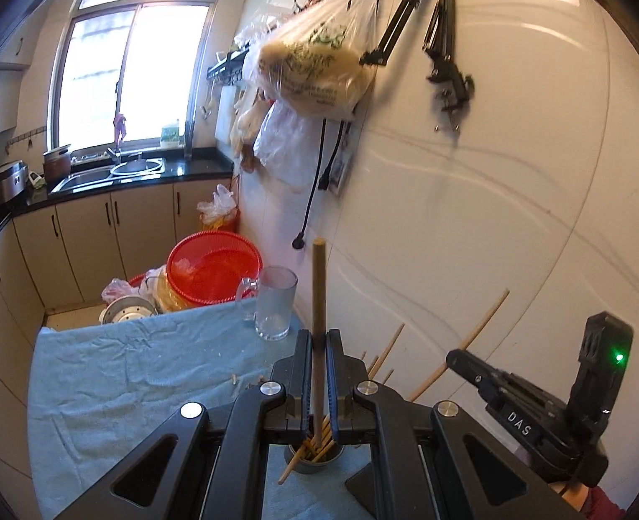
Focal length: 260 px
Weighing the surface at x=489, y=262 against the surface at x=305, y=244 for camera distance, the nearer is the surface at x=489, y=262.
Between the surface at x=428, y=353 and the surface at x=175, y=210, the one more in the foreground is the surface at x=428, y=353.
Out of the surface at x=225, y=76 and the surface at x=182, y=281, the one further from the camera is the surface at x=225, y=76.
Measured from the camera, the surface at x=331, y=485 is 30 cm away.
